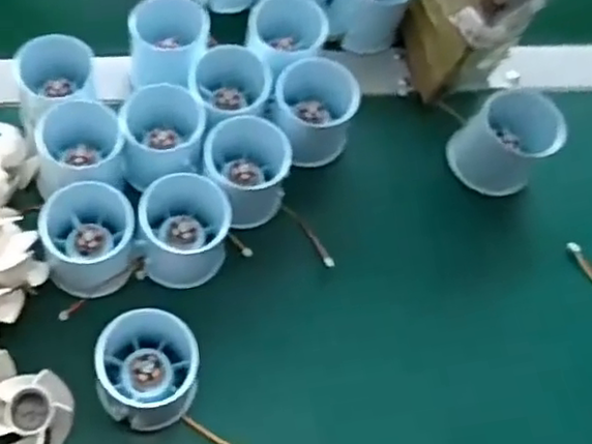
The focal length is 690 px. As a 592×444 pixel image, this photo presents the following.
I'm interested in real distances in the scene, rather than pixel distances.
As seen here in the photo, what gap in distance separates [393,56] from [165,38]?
180mm

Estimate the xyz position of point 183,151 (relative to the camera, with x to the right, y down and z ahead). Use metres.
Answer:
(-0.070, -0.043, 0.419)

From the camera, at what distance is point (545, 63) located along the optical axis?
0.661m

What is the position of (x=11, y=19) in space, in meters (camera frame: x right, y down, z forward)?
(-0.399, -0.287, 0.910)

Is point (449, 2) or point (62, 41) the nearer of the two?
point (62, 41)

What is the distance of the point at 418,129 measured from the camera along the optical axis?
520mm

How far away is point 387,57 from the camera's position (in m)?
0.540

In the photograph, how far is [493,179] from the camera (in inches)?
19.36

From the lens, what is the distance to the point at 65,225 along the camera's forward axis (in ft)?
1.329

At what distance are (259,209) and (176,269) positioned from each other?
6.6 centimetres

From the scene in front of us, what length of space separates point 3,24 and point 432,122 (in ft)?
2.192

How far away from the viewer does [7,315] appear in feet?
1.217

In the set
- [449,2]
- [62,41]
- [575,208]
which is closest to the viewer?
[62,41]

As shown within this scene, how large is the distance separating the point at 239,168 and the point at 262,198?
2.4 cm

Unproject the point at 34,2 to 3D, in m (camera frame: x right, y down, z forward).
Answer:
(-0.365, -0.308, 0.908)

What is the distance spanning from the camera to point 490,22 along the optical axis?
44.4cm

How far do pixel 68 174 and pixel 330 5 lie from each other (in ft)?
0.841

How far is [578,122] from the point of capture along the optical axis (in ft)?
2.177

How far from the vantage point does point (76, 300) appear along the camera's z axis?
402 millimetres

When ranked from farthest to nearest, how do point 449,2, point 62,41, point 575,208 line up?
1. point 575,208
2. point 449,2
3. point 62,41

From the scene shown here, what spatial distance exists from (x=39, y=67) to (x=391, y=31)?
10.26 inches
